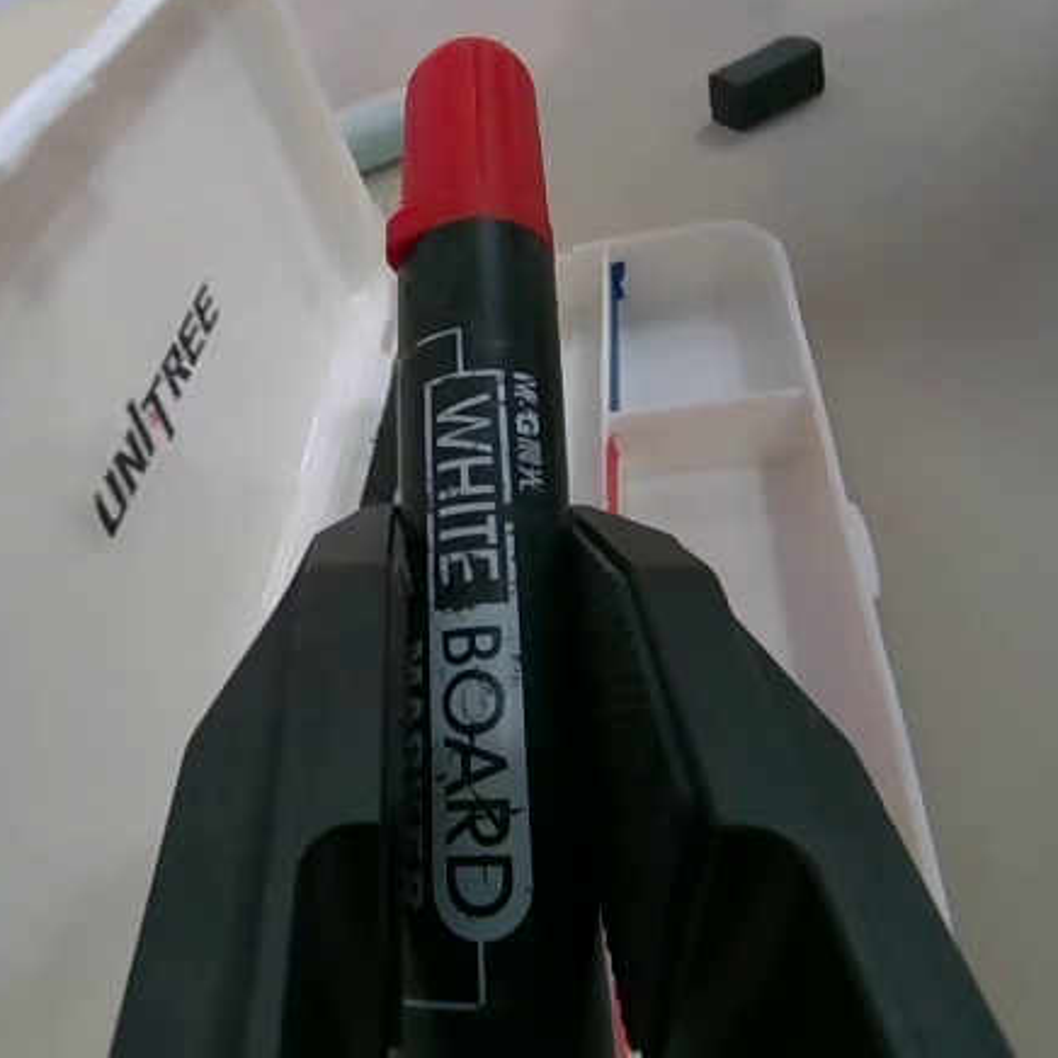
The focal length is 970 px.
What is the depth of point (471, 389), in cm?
9.6
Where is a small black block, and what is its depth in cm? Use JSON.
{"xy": [782, 74], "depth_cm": 27.1}
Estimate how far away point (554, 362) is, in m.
0.104
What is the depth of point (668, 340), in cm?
22.2
